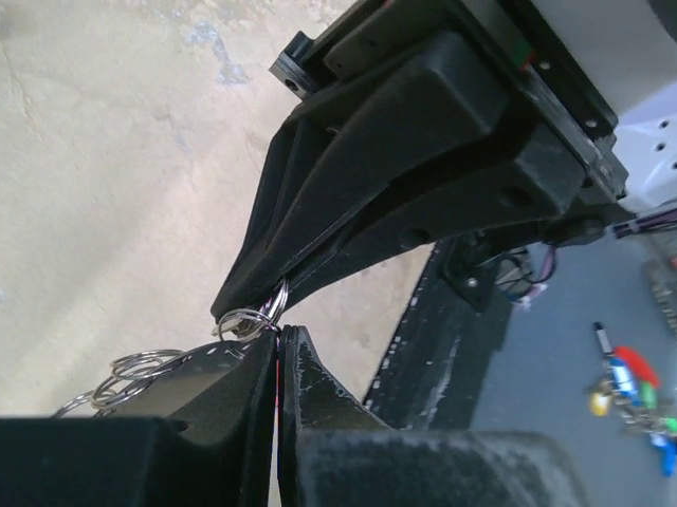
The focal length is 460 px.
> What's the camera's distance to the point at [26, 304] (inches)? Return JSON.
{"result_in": 9.2}
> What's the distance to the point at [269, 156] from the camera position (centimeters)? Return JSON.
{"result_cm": 17.4}
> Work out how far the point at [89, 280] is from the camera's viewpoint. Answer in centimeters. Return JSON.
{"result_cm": 25.8}
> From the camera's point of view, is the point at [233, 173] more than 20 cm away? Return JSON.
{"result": true}
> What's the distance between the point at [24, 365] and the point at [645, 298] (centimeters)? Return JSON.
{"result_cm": 83.5}
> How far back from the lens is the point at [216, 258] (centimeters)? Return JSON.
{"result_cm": 31.3}
